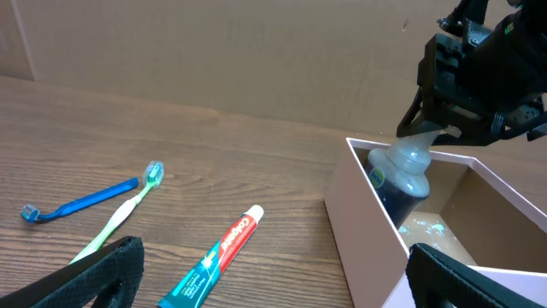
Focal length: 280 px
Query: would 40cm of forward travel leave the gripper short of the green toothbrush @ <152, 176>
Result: no
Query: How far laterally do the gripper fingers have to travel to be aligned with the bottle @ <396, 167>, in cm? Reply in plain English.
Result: For the fingers to line up with the bottle @ <396, 167>, the hand should shift 12.5cm to the right.
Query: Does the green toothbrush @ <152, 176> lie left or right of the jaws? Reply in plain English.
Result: For alignment with the green toothbrush @ <152, 176>, the direction of travel is left.
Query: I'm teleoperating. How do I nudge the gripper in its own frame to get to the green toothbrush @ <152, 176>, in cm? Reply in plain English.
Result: In the end effector's frame, the offset from the fingertips to the green toothbrush @ <152, 176> is 15.3cm to the left, 10.5cm down and 22.9cm forward.
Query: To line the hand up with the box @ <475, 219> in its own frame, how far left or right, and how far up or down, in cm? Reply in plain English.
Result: To center the box @ <475, 219> on the tool axis, the gripper moves 25.4cm to the right and 15.3cm down.
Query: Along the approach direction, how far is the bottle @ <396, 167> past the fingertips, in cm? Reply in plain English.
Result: Looking down the gripper's axis, the fingertips are behind the bottle @ <396, 167> by 17.9cm.
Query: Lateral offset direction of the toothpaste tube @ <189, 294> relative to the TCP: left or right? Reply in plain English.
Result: The side of the gripper that the toothpaste tube @ <189, 294> is on is the left.
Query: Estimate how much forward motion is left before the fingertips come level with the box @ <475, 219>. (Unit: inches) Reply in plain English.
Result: Ignoring sideways offset, the box @ <475, 219> is ahead of the fingertips along the approach axis by 8.1in.
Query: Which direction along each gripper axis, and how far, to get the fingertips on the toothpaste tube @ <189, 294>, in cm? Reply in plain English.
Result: The hand-frame displacement from the fingertips to the toothpaste tube @ <189, 294> is 7.3cm to the left, 14.0cm down and 8.9cm forward.
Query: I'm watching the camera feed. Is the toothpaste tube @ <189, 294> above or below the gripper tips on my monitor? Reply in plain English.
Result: In the picture, the toothpaste tube @ <189, 294> is below the gripper tips.
